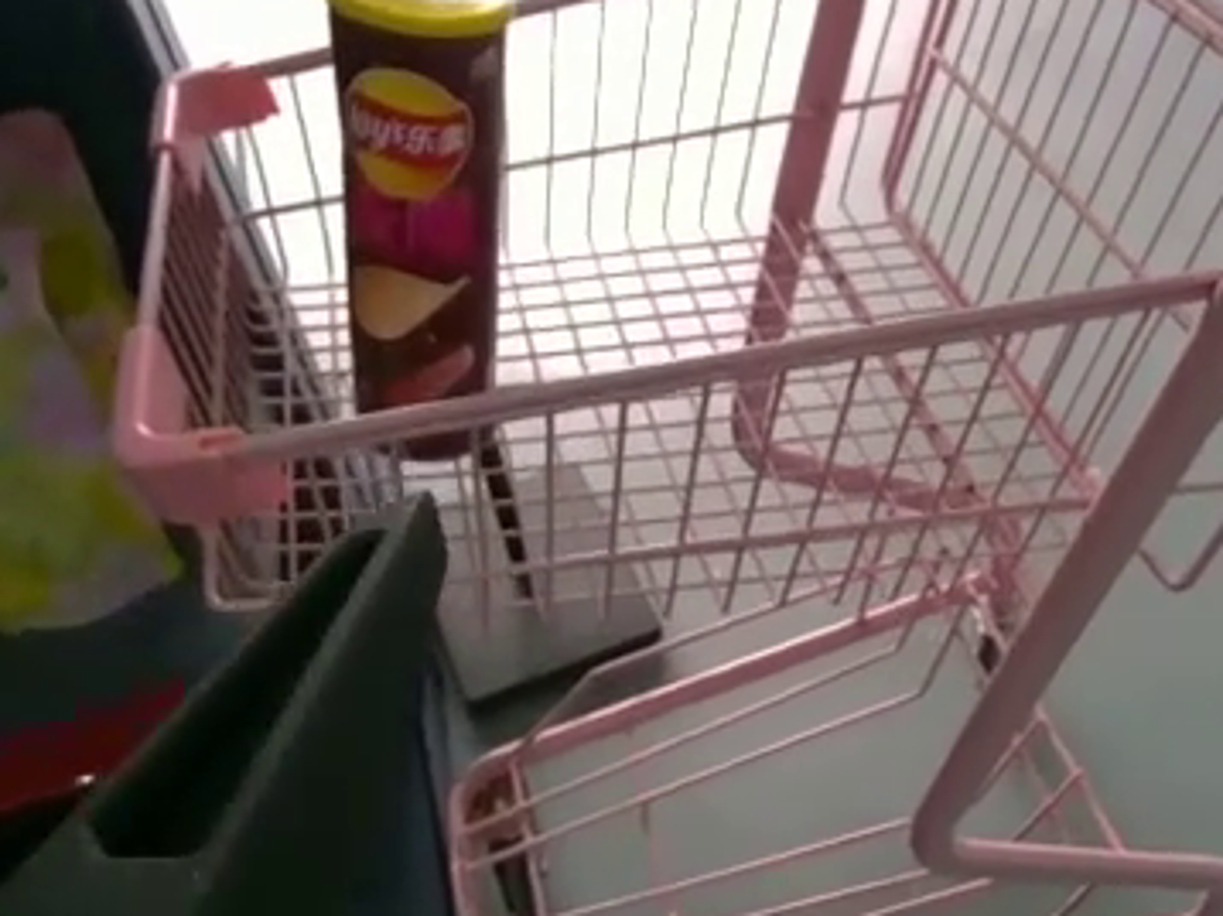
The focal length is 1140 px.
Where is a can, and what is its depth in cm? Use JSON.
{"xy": [411, 364], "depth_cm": 49.2}
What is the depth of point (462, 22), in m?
0.399
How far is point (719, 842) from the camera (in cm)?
104.9
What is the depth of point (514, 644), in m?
1.173
